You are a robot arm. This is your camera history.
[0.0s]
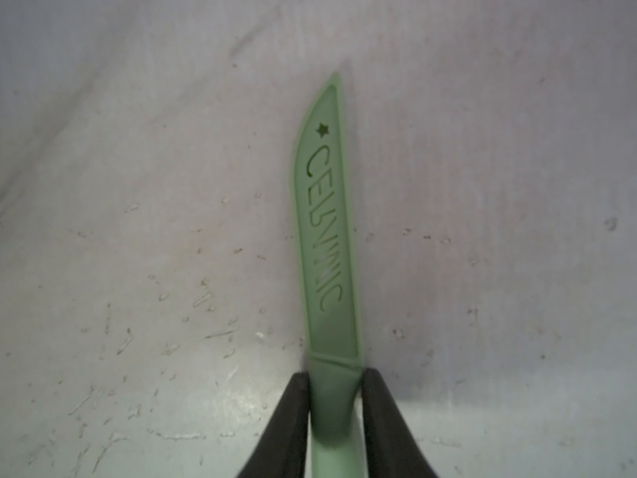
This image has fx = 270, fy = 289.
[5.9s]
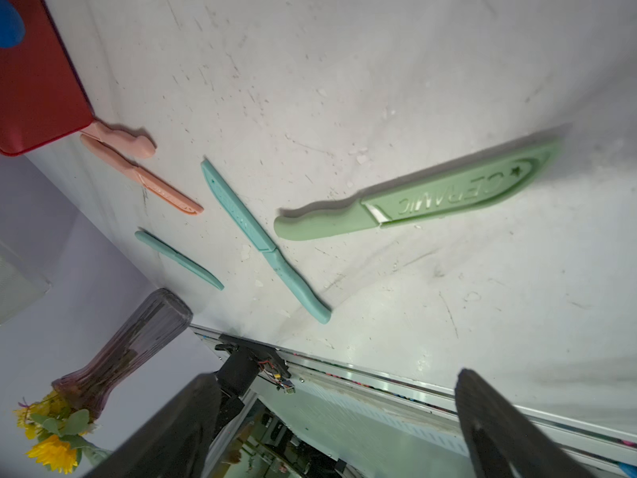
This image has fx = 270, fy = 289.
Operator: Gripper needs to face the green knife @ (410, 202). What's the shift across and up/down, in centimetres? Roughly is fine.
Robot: right: 4, then up: 4
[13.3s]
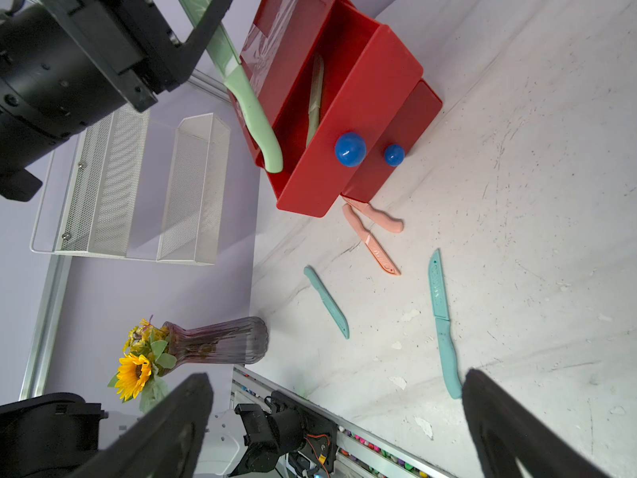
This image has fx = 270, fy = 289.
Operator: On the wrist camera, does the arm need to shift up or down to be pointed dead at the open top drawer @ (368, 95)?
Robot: up
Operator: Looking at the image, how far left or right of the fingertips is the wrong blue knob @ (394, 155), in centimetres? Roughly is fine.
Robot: right: 9
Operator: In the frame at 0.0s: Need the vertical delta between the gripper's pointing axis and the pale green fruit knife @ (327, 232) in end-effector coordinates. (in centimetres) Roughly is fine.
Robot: up: 5
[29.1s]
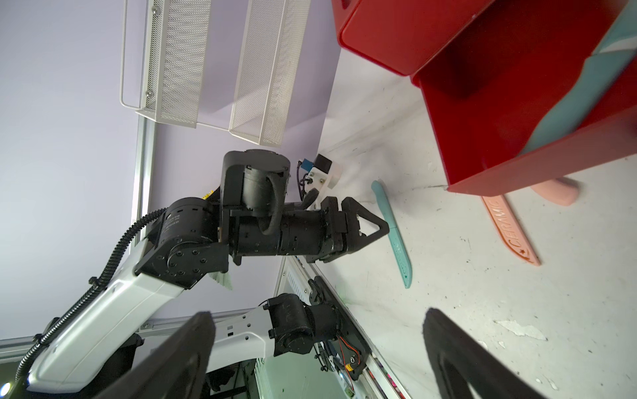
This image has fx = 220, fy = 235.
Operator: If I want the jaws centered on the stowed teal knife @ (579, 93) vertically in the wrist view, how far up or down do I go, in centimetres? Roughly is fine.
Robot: up: 8
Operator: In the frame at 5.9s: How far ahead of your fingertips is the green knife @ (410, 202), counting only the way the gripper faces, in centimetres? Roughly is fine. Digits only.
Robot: 7
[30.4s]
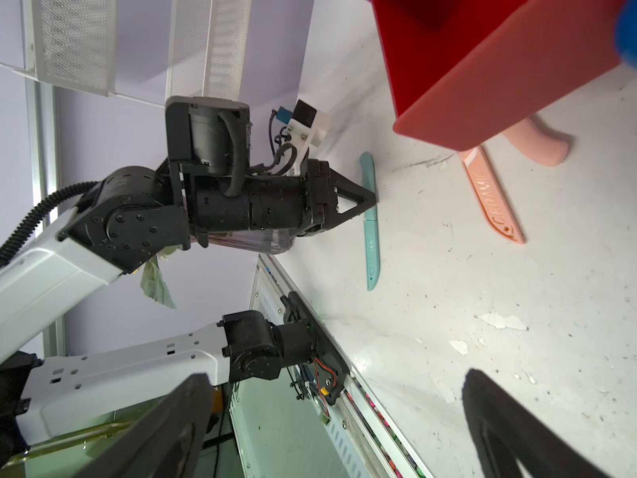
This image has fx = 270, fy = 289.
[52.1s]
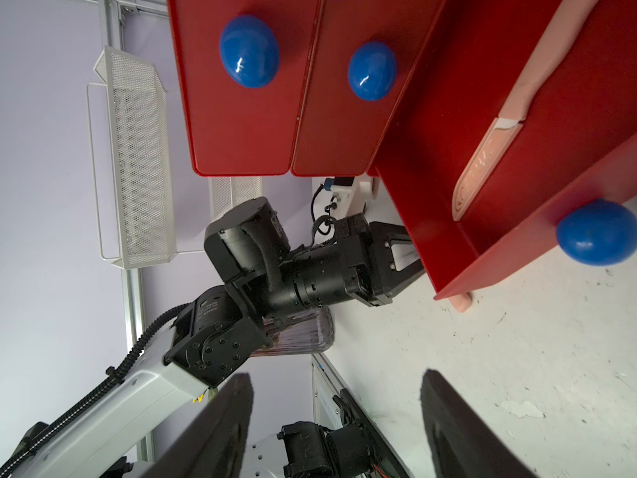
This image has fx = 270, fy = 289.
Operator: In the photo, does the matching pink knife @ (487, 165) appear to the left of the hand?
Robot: Nope.
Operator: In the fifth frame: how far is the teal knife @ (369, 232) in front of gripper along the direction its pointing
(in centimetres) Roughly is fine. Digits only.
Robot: 26
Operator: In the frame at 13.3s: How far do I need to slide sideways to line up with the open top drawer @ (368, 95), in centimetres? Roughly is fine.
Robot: right: 3
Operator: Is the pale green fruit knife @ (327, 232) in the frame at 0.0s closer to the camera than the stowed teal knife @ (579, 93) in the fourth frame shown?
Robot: Yep.
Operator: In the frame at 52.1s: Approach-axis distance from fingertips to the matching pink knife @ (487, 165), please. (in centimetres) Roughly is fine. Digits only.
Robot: 15
